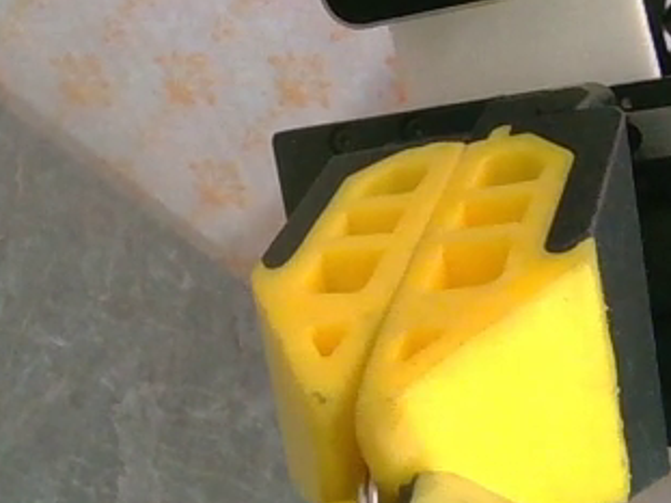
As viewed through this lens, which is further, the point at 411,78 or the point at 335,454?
the point at 411,78

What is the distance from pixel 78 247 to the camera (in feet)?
2.09

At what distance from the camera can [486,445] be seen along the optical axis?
0.10m

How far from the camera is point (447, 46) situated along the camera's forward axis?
16.5cm

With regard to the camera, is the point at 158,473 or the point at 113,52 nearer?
the point at 158,473

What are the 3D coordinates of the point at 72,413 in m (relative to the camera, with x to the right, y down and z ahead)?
(-0.163, 0.100, 0.541)

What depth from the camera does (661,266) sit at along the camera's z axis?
0.502ft

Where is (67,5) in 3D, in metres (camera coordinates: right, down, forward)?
(-0.214, -0.198, 0.681)

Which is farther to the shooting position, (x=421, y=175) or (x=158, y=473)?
(x=158, y=473)

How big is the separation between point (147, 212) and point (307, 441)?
0.63 meters

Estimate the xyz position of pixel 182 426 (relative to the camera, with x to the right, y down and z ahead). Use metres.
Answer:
(-0.103, 0.118, 0.586)

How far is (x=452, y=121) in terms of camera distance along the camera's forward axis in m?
0.16

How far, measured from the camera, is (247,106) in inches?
27.32

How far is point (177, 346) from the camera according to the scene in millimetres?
631

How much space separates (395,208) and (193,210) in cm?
64.3

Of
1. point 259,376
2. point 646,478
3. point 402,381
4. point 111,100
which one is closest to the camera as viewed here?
point 402,381

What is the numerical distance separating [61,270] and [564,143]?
53.5 cm

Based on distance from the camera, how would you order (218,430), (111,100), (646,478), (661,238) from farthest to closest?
(111,100)
(218,430)
(661,238)
(646,478)

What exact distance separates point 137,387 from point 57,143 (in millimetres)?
270

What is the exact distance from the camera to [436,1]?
154 millimetres

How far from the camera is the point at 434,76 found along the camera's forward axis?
0.17 meters

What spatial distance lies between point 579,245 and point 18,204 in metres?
0.59
